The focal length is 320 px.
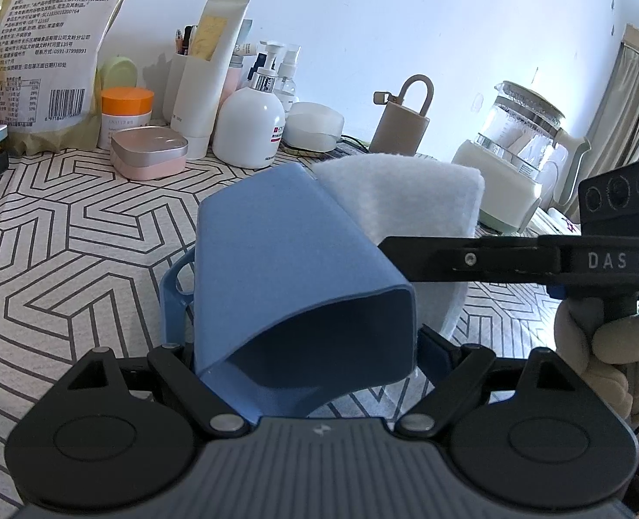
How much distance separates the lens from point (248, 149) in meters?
0.322

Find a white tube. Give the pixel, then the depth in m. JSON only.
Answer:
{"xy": [206, 68], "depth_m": 0.262}

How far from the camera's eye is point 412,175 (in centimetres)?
13.5

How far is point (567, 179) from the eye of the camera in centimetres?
38.3

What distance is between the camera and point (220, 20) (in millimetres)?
240

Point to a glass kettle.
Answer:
[516,146]

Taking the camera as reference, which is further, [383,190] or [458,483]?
[383,190]

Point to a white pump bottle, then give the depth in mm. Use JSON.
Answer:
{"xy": [249, 124], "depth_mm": 309}

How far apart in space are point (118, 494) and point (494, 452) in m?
0.069

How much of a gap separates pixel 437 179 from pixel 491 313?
19.8 centimetres

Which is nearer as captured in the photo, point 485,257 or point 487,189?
point 485,257

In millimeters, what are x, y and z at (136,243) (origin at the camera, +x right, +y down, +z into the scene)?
(-122, -11, 192)

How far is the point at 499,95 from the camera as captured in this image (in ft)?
1.368

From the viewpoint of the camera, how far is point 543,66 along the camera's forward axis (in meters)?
0.850

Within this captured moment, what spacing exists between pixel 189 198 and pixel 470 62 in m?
0.789

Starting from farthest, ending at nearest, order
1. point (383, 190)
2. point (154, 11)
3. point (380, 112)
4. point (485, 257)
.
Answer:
point (380, 112) > point (154, 11) > point (383, 190) > point (485, 257)

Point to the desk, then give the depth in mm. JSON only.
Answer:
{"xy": [57, 228], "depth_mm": 171}

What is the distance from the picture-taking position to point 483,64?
0.688 m

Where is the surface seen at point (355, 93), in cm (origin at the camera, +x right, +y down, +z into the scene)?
(6.9, -31.6, 56.0)

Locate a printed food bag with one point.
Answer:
(44, 63)

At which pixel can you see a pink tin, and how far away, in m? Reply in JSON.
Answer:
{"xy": [150, 152], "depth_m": 0.243}

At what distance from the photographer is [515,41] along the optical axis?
2.279ft

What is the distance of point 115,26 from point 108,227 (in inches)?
12.28
